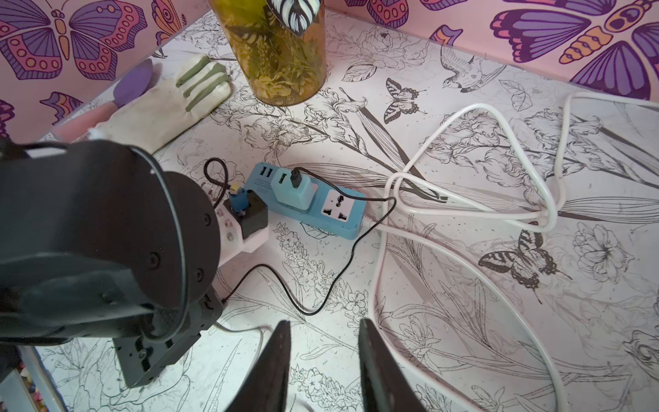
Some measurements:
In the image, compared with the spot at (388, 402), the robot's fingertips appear higher.
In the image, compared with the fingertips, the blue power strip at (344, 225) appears higher.
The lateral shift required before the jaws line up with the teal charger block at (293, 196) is 3 cm left.
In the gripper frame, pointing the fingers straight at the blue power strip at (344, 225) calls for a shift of 2 cm right and 5 cm down.
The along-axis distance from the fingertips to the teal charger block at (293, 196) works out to 16 cm.
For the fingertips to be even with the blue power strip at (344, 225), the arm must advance 17 cm.
